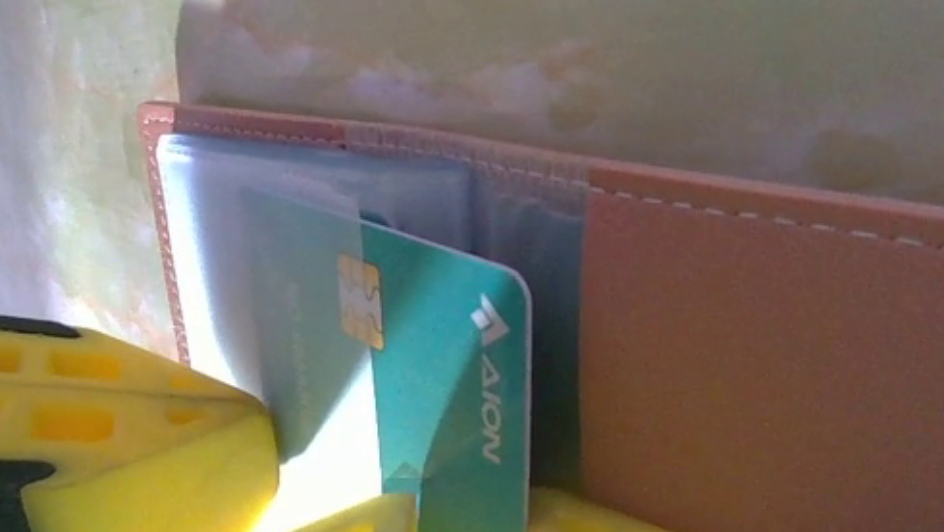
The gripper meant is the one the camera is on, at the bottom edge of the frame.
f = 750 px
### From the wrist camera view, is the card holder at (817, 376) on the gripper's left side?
nope

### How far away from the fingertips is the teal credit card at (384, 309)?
1.2 inches

